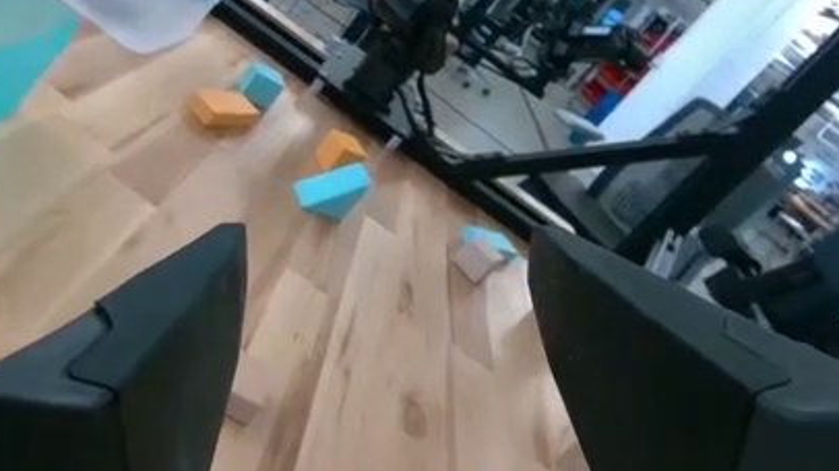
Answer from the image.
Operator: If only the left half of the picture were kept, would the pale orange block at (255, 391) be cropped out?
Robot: No
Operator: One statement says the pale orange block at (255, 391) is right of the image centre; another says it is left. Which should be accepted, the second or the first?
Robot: The second
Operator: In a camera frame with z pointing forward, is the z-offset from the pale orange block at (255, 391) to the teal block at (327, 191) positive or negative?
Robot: Positive
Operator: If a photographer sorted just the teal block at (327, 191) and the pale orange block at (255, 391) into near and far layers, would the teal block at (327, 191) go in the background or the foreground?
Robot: The background
